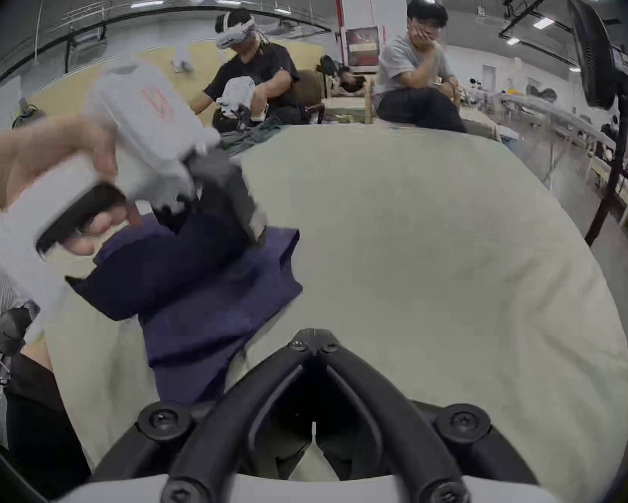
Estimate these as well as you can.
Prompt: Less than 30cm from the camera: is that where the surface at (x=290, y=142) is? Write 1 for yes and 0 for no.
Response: 0

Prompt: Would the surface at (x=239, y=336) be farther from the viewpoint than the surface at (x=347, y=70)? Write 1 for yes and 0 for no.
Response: 0

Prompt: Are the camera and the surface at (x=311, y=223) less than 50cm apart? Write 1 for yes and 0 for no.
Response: 1

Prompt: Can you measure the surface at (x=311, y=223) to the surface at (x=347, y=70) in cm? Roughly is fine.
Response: 318cm.

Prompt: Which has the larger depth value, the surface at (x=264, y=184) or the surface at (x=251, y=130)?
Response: The surface at (x=251, y=130).

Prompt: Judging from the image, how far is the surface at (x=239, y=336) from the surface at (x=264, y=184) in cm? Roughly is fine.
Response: 33cm.

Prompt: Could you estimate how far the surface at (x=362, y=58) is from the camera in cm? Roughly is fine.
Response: 250cm.

